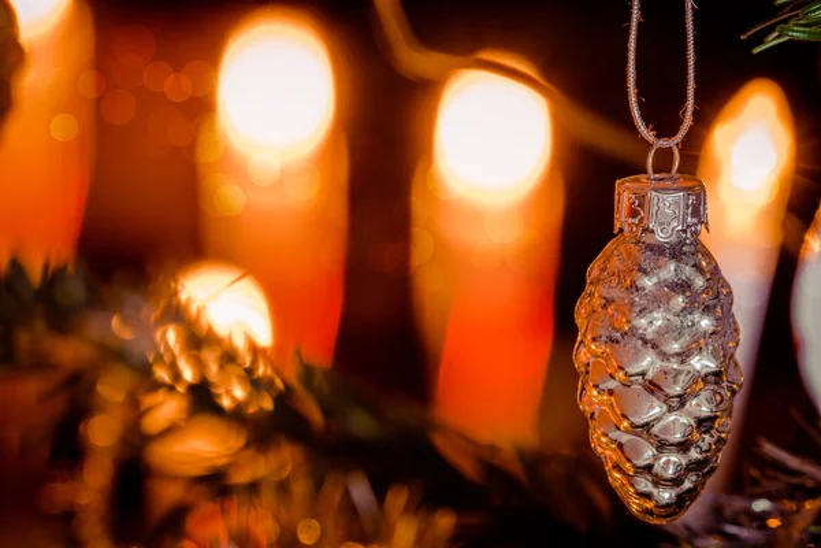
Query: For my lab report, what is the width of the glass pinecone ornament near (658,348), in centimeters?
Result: Roughly 2.7 cm.
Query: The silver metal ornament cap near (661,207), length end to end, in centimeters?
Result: It measures roughly 1.6 cm.
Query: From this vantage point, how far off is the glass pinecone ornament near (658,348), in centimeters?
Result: That's 22.6 cm.
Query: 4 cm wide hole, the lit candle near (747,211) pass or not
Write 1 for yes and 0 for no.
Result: 1
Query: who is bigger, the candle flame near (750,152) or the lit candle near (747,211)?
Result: The lit candle, I'd say.
